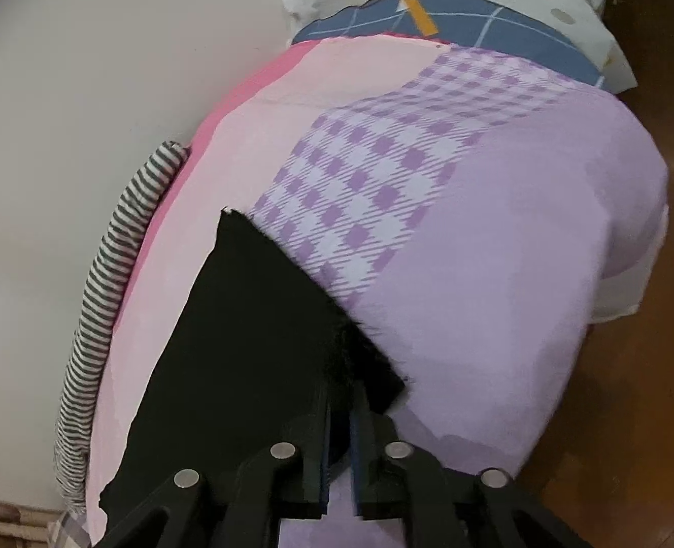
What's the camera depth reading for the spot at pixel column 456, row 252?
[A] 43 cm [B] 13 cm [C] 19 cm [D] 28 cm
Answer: [B] 13 cm
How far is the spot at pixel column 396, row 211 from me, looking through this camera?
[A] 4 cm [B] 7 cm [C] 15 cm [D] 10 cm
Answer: [C] 15 cm
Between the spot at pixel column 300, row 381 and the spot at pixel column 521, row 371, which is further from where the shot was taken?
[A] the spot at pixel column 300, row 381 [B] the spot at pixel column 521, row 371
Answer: [A] the spot at pixel column 300, row 381
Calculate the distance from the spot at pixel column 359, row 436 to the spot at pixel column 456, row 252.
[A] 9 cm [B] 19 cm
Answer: [A] 9 cm
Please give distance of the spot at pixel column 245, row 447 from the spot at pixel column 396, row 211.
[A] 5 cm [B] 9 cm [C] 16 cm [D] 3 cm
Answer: [C] 16 cm
